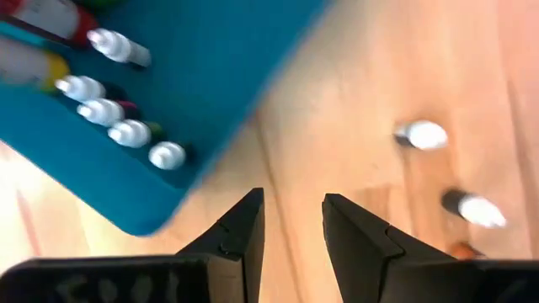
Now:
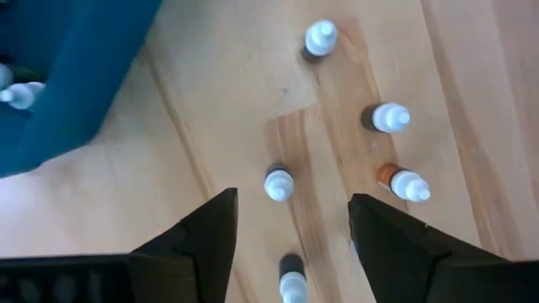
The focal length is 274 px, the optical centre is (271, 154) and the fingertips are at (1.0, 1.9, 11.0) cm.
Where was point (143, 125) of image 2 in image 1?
[244, 183]
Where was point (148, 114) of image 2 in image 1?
[250, 174]
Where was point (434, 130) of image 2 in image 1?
[510, 217]
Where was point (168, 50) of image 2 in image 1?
[278, 122]
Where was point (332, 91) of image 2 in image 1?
[418, 173]
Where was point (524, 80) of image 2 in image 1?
out of view
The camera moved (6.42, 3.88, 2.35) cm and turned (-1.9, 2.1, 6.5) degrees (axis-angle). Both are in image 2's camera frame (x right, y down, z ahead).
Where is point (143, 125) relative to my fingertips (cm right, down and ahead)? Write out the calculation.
Match in image 1: (244, 183)
Lens distortion: small
Without the rotation = (244, 183) rotated by (1.9, -2.1, -6.5) degrees = (237, 177)
Parallax in x = 237 − 143 = 94 px
Pixels from centre = 237 − 271 = -34 px
Depth = (focal length × move right − pixels from centre × move ahead) ÷ parallax = (274 × 6.42 − (-34) × 2.35) ÷ 94 = (1759.08 − (-79.9)) ÷ 94 = 1838.98 ÷ 94 = 19.6 cm
Right of the camera ≈ -9.3 cm
Down from the camera ≈ -2.0 cm
Offset = (right, down, depth) − fingertips = (-9.3, -2.0, 19.6) − (1.0, 1.9, 11.0) = (-10.3, -3.9, 8.6) cm
Is that point where the fingertips would close? no
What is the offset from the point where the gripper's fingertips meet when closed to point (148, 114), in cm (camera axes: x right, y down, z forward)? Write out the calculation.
Match in image 1: (250, 174)
Lens distortion: small
Without the rotation = (250, 174) rotated by (1.9, -2.1, -6.5) degrees = (242, 168)
Parallax in x = 242 − 148 = 94 px
Pixels from centre = 242 − 271 = -29 px
Depth = (focal length × move right − pixels from centre × move ahead) ÷ parallax = (274 × 6.42 − (-29) × 2.35) ÷ 94 = (1759.08 − (-68.15)) ÷ 94 = 1827.23 ÷ 94 = 19.4 cm
Right of the camera = (x − centre x) × depth ÷ focal length = (148 − 271) × 19.4 ÷ 274 = -8.7 cm
Down from the camera = (y − centre y) × depth ÷ focal length = (114 − 154) × 19.4 ÷ 274 = -2.8 cm
Offset = (right, down, depth) − fingertips = (-8.7, -2.8, 19.4) − (1.0, 1.9, 11.0) = (-9.7, -4.7, 8.4) cm
Is that point where the fingertips would close? no
